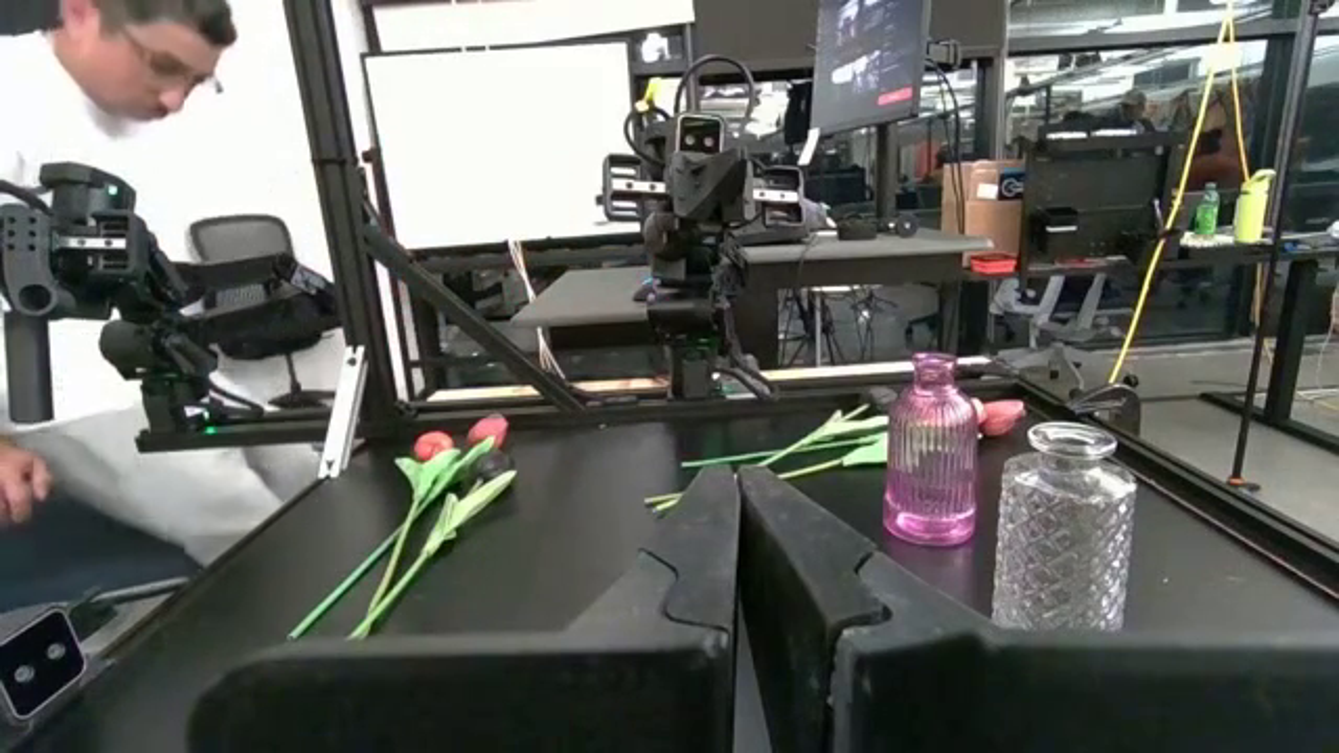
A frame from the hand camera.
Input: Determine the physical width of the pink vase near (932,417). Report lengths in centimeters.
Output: 5.5 cm
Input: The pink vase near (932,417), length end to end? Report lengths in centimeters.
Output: 12.9 cm
